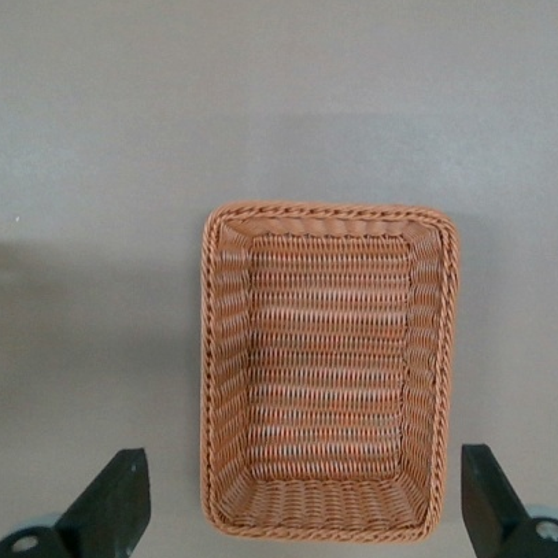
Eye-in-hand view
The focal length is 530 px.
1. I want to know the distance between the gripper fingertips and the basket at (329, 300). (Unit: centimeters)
around 40.2 cm
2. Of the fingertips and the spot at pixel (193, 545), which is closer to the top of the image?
the fingertips
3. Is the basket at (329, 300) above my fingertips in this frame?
yes
